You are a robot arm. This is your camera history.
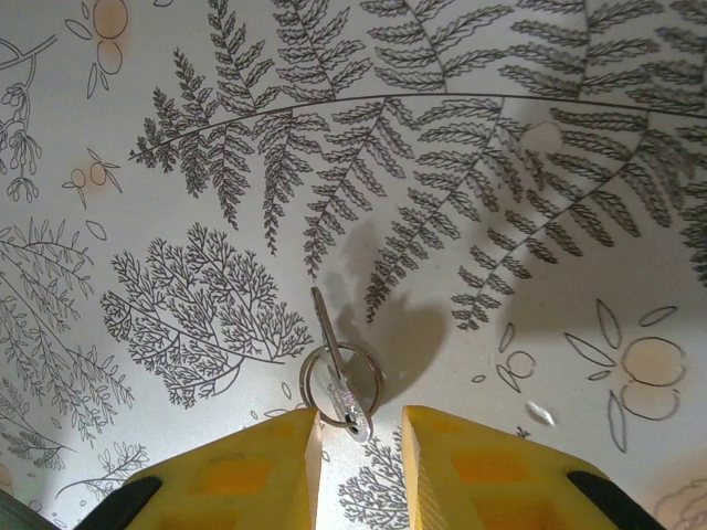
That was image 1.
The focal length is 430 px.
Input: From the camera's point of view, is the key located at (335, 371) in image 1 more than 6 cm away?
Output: yes
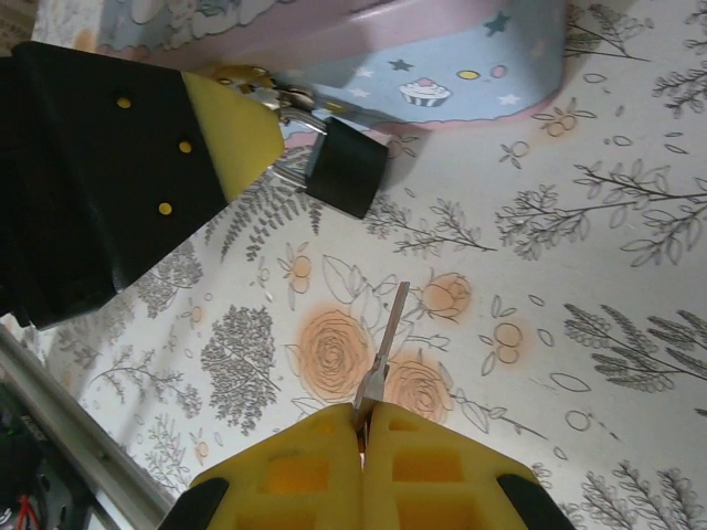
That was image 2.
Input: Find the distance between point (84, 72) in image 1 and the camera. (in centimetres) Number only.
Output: 12.4
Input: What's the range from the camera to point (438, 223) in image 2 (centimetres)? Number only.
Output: 16.4
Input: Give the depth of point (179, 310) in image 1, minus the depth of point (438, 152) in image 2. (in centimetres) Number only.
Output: -4.0
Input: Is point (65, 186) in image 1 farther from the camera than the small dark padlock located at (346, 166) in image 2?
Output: no
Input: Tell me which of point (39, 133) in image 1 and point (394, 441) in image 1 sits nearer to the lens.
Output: point (394, 441) in image 1
